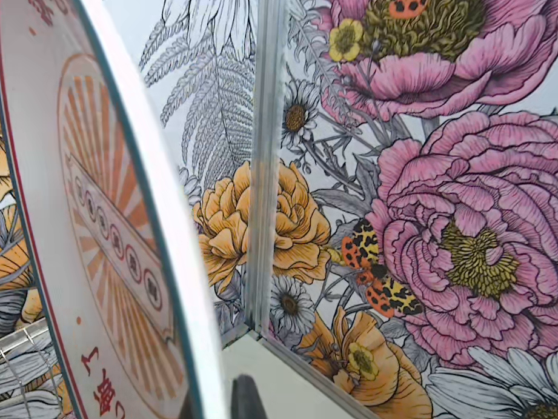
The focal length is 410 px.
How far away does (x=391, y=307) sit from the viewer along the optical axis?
0.712m

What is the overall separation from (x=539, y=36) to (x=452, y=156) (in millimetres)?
159

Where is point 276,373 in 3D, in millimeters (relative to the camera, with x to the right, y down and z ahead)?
(-13, 280, 789)

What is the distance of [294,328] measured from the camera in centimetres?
88.1

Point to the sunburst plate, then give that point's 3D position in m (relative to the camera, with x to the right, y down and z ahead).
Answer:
[96, 224], at (-0.074, 0.006, 0.156)

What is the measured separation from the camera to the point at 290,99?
0.722 meters

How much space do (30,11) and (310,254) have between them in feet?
2.293

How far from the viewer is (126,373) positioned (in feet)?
0.550

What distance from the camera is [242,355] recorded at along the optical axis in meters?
0.813

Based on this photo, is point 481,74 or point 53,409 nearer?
point 481,74

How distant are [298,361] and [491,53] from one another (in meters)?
0.624

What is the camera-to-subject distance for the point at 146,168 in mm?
61

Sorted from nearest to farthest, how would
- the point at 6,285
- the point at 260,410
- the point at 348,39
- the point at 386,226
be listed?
the point at 260,410 < the point at 6,285 < the point at 348,39 < the point at 386,226

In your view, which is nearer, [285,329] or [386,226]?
[386,226]

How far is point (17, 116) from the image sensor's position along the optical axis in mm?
174

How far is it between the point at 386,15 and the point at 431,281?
1.202 feet

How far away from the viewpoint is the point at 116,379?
176mm

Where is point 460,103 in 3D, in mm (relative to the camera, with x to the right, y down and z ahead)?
(227, -130, 553)
